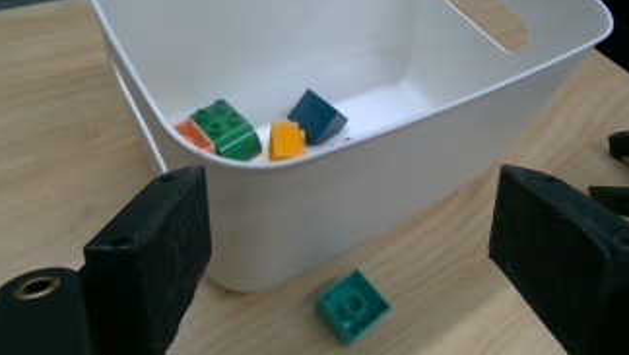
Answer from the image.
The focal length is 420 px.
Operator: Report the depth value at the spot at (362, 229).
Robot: 263mm
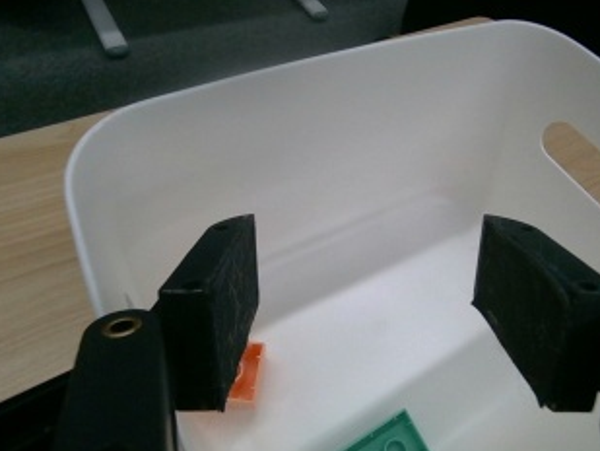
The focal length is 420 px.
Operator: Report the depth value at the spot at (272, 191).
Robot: 238mm
